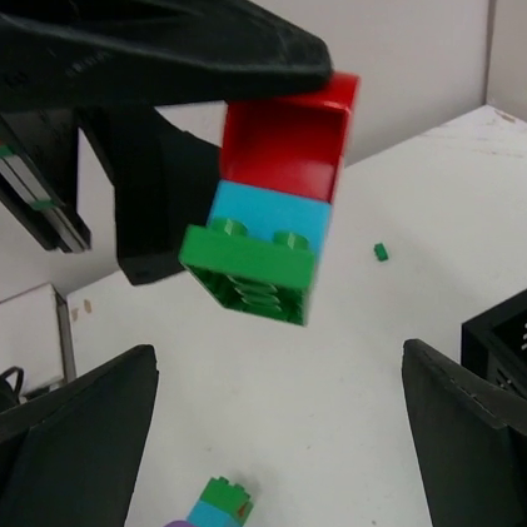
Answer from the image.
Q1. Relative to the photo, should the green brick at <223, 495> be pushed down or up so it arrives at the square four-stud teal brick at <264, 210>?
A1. up

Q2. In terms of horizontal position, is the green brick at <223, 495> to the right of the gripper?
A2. No

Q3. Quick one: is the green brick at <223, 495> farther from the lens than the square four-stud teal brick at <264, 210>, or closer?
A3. farther

